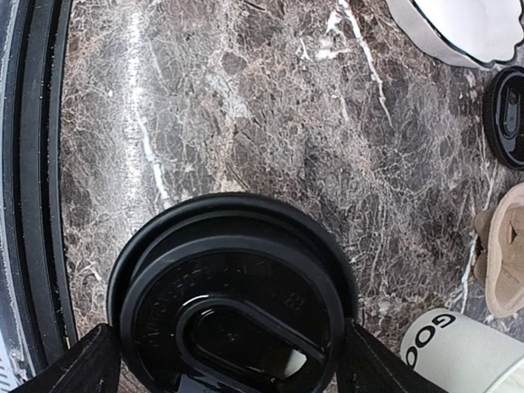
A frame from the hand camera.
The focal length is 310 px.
Pulling the cup toward the side edge of the photo it's closest to: left or right?

Right

Numbering the items starting from the image's right edge, which gets number 1, the cup or the black lid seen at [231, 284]?

The cup

Which of the cup or the black lid would a wiper moving upward from the image's bottom border reach sooner?

The cup

Turn the image a quarter turn anticlockwise: which of the cup or the black lid is then nearer the right-hand edge?

The cup

If this scene were split into depth-ordered layers for compositing, would the layer for the cup sit below the layer for the black lid?

Yes

Suppose a radar at the camera lens pinged once. Would the echo off the cup arrive before the echo off the black lid?

No

